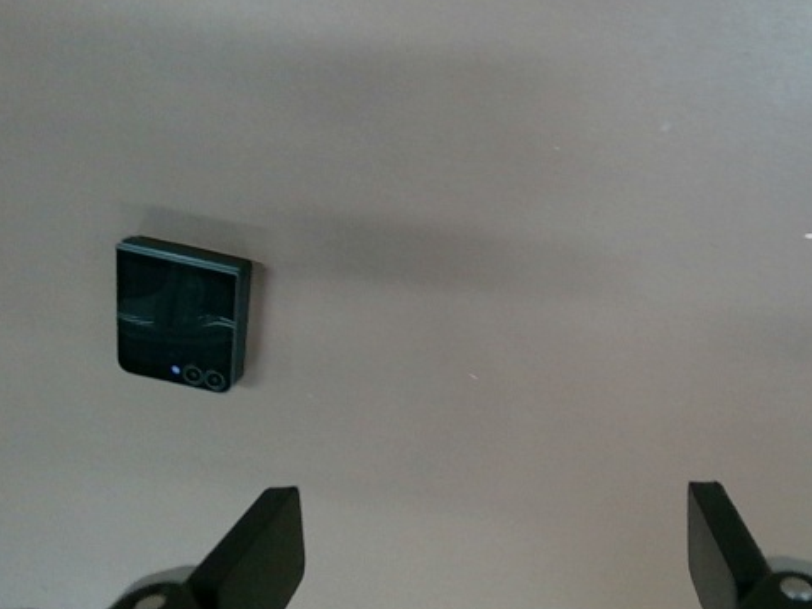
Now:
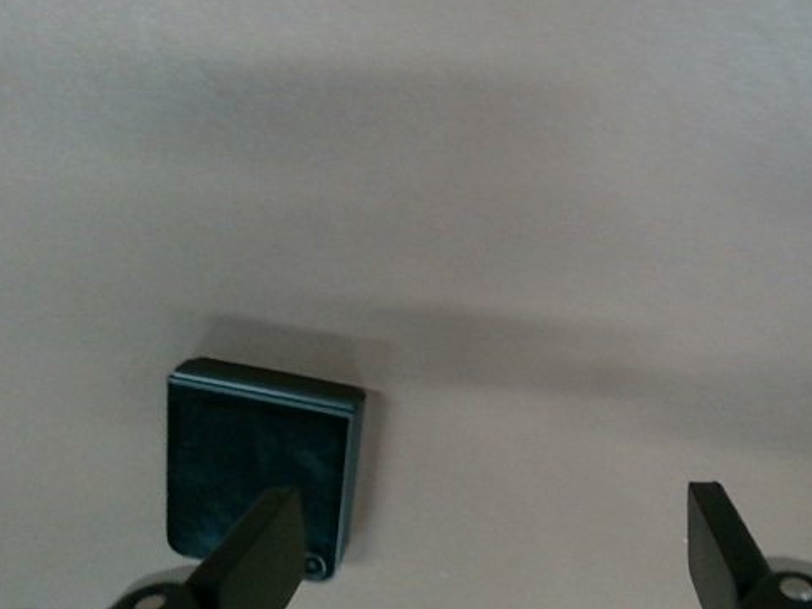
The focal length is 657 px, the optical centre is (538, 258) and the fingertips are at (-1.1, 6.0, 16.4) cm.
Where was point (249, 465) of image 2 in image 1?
[172, 307]
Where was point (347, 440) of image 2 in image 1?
[235, 291]
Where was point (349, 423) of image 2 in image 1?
[236, 280]
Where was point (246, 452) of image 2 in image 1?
[169, 298]
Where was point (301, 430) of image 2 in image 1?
[204, 283]
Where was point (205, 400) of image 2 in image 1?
[141, 260]
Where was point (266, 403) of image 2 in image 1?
[180, 264]
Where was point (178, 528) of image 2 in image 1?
[126, 352]
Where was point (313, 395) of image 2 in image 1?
[214, 261]
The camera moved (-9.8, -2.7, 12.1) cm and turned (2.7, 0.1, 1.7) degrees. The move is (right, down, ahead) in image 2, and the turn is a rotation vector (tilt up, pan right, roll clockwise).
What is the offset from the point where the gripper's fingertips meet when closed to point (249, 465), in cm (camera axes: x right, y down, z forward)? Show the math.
In image 1: (172, 307)
Lens distortion: small
Corrected for the turn = (172, 307) rotated by (-2.7, -0.1, -1.7) degrees = (171, 349)
Parallax in y = 349 − 465 = -116 px
Pixels from centre = 349 − 258 = 91 px
Depth = (focal length × move down − pixels from centre × move ahead) / parallax = (657 × (-2.7) − 91 × 12.1) / (-116) = (-1773.9 − 1101.1) / (-116) = -2875 / (-116) = 24.8 cm
Right of the camera ≈ -11.0 cm
Down from the camera ≈ 7.9 cm
From the fingertips = (right, down, depth) − fingertips = (-11.0, 7.9, 24.8) − (-1.1, 6.0, 16.4) = (-9.9, 1.9, 8.4) cm
Is that point where the fingertips would close? no
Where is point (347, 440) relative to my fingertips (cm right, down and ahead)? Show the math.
In image 1: (235, 291)
Lens distortion: small
Corrected for the turn = (235, 291) rotated by (-2.7, -0.1, -1.7) degrees = (234, 331)
Parallax in x = 234 − 347 = -113 px
Pixels from centre = 234 − 538 = -304 px
Depth = (focal length × move right − pixels from centre × move ahead) / parallax = (657 × (-9.8) − (-304) × 12.1) / (-113) = (-6438.6 − (-3678.4)) / (-113) = -2760.2 / (-113) = 24.4 cm
Right of the camera = (x − centre x) × depth / focal length = (347 − 538) × 24.4 / 657 = -7.1 cm
Down from the camera = (y − centre y) × depth / focal length = (440 − 258) × 24.4 / 657 = 6.8 cm
From the fingertips = (right, down, depth) − fingertips = (-7.1, 6.8, 24.4) − (-1.1, 6.0, 16.4) = (-6.0, 0.8, 8.0) cm
Is that point where the fingertips would close? no
